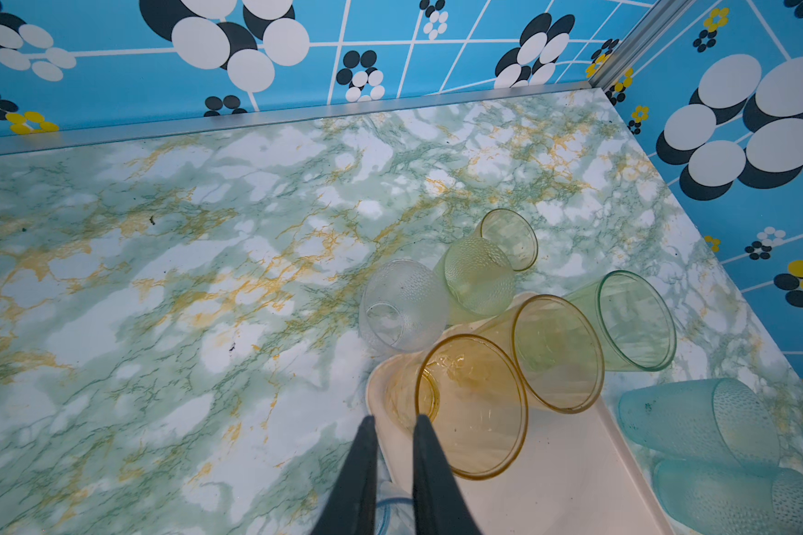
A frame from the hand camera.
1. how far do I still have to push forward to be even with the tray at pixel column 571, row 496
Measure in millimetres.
131 millimetres.
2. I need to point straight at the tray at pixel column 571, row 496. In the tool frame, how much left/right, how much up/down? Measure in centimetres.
Right by 20.3 centimetres and down by 28.9 centimetres.
